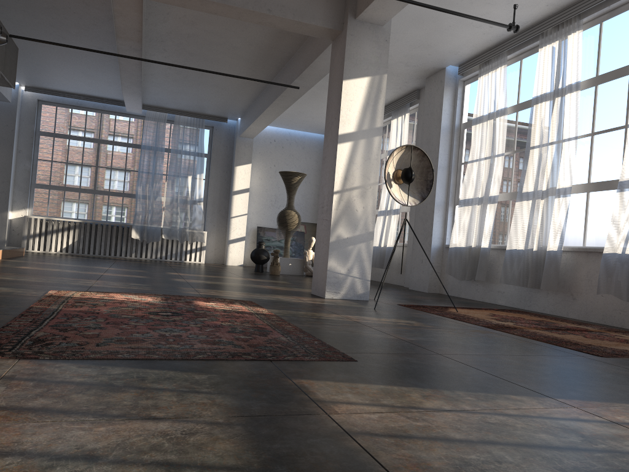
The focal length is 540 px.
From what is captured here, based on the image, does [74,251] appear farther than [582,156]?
Yes

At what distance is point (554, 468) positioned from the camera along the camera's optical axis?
1.56 m

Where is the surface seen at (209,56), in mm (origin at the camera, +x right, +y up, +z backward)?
(-2357, 3508, -9961)

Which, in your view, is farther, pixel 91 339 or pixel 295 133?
pixel 295 133

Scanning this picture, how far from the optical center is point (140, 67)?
9.42m

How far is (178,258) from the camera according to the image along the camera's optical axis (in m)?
14.3

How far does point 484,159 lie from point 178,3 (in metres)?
5.02

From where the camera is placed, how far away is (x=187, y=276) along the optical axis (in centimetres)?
858

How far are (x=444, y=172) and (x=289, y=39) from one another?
3457mm

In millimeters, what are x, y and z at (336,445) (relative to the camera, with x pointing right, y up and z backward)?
(-2, -579, -1592)

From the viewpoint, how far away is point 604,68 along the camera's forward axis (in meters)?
6.65

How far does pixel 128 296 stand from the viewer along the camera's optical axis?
4853 millimetres

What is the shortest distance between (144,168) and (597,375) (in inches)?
521

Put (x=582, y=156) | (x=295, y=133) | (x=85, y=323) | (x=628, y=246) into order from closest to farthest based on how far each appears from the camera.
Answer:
(x=85, y=323)
(x=628, y=246)
(x=582, y=156)
(x=295, y=133)

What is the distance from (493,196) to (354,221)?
8.62 ft

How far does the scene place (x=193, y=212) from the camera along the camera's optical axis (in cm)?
1425

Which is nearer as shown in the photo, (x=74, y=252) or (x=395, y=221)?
(x=395, y=221)

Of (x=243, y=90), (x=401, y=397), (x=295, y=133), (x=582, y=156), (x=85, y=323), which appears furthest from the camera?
(x=295, y=133)

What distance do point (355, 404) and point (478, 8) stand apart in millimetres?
6689

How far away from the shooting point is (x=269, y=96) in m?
11.3

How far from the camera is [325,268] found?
676 cm

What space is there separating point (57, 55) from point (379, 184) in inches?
285

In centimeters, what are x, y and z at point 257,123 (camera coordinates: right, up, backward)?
(-190, 294, -1290)
